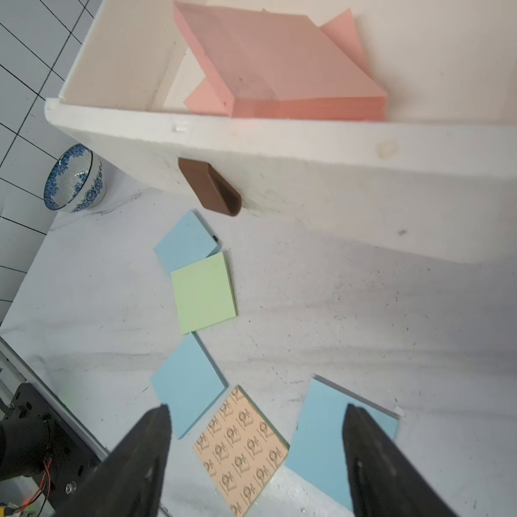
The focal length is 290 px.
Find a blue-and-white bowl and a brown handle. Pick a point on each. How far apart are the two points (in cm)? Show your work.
Blue-and-white bowl: pixel (76, 171), depth ≈ 53.7 cm
Brown handle: pixel (219, 198), depth ≈ 13.9 cm
Gap in the image plane ≈ 34.1 cm
Depth gap = 53.7 - 13.9 = 39.8 cm
Distance = sqrt(gap in the image plane^2 + depth gap^2) = sqrt(34.1^2 + 39.8^2) = 52.4 cm
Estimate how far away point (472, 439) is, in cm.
21.8
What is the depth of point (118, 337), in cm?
40.2
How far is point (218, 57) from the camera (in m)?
0.131
